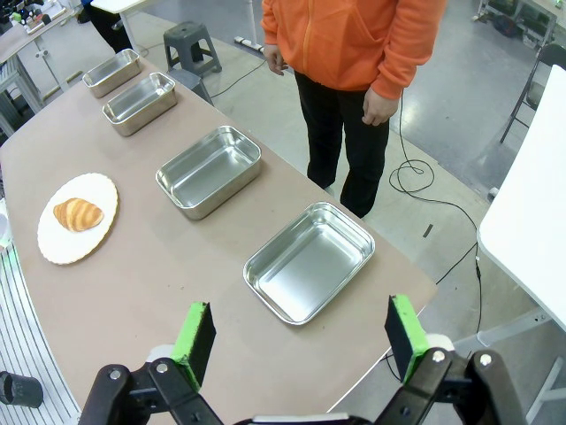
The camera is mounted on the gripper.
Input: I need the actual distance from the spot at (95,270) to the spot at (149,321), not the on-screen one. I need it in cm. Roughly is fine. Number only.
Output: 16
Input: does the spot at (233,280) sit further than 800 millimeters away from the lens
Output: Nope.
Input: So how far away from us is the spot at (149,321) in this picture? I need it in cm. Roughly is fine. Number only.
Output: 48
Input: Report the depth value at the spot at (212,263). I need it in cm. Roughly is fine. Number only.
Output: 53
